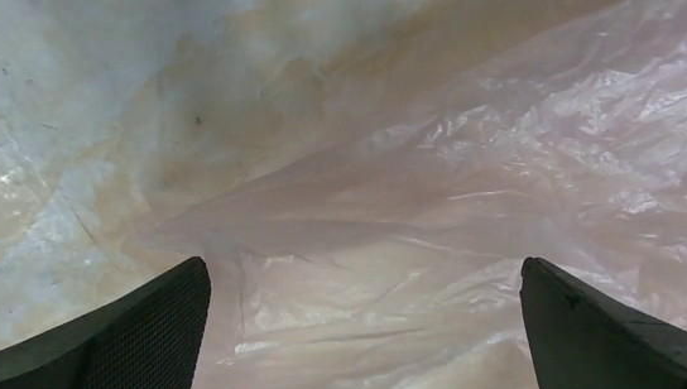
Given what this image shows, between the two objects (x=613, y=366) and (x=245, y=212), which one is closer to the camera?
(x=613, y=366)

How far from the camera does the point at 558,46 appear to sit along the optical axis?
0.211 m

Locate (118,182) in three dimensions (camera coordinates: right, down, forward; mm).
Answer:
(-77, -4, 189)

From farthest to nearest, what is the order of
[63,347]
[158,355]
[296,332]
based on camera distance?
1. [296,332]
2. [158,355]
3. [63,347]

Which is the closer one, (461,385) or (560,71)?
(560,71)

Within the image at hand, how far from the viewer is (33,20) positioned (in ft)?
0.529

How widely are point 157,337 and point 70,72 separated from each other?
0.325 feet

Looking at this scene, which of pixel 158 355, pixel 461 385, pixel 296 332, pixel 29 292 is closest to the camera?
pixel 158 355

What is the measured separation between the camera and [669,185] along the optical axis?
0.245 meters

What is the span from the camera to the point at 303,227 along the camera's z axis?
0.706ft

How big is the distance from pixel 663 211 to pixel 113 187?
0.779 ft

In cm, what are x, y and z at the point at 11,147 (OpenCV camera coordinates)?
(-10.4, -1.5, 17.5)

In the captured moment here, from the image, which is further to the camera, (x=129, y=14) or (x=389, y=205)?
(x=389, y=205)

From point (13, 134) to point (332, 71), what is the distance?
104 mm

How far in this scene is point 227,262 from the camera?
0.214 meters

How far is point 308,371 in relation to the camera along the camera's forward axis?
0.809ft

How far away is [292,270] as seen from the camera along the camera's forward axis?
0.223 m

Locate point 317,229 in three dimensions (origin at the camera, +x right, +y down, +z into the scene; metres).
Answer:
(-0.010, 0.014, 0.217)

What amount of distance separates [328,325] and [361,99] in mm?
100

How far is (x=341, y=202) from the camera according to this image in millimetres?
216

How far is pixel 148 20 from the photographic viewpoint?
0.557 feet

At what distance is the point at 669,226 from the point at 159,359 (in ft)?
0.780

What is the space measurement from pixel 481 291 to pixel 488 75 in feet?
0.317
